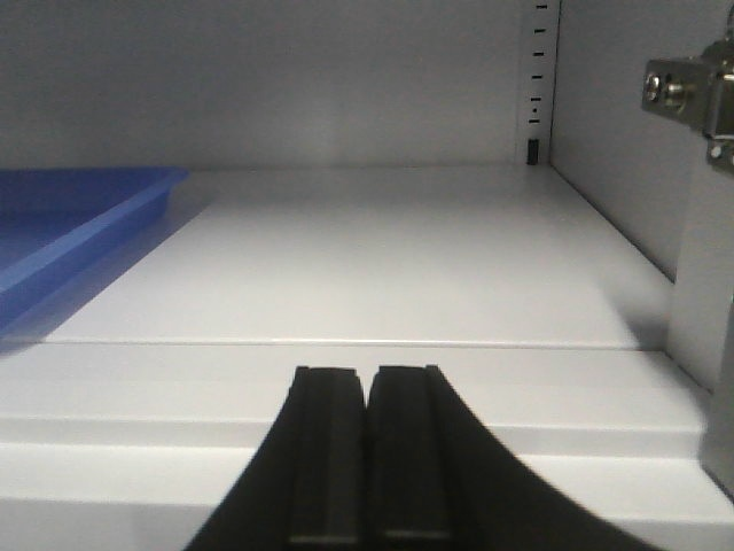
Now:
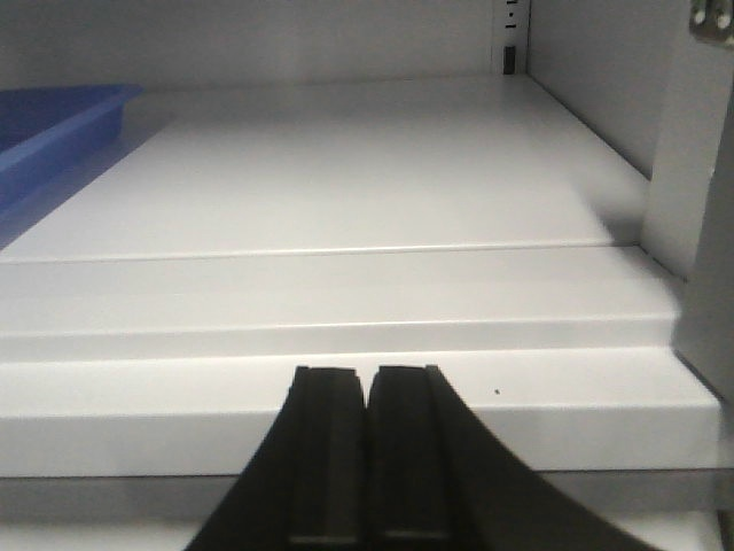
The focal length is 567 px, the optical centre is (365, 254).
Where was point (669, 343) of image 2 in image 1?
[695, 457]
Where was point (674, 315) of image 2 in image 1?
[700, 428]
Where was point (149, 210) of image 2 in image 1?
[189, 294]
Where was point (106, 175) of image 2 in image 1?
[149, 256]
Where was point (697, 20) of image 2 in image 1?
[714, 153]
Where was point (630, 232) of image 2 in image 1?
[654, 336]
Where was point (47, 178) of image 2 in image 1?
[95, 258]
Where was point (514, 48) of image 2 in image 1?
[537, 142]
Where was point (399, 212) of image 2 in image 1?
[427, 305]
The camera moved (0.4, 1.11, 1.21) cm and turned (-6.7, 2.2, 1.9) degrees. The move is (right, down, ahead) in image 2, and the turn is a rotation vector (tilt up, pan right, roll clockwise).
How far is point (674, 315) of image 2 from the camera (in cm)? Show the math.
Match in image 1: (700, 428)
Lens distortion: small
Corrected for the turn = (700, 428) rotated by (6.7, -2.2, -1.9) degrees = (667, 345)
Parallax in y = 345 − 315 = 30 px
Pixels from centre = 345 − 254 = 91 px
Depth = (focal length × move down − pixels from centre × move ahead) ÷ parallax = (567 × 1.11 − 91 × 1.21) ÷ 30 = (629.37 − 110.11) ÷ 30 = 519.26 ÷ 30 = 17.3 cm
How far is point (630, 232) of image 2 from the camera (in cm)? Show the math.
Match in image 1: (654, 336)
Lens distortion: small
Corrected for the turn = (654, 336) rotated by (6.7, -2.2, -1.9) degrees = (626, 259)
Parallax in y = 259 − 232 = 27 px
Pixels from centre = 259 − 254 = 5 px
Depth = (focal length × move down − pixels from centre × move ahead) ÷ parallax = (567 × 1.11 − 5 × 1.21) ÷ 27 = (629.37 − 6.05) ÷ 27 = 623.32 ÷ 27 = 23.1 cm
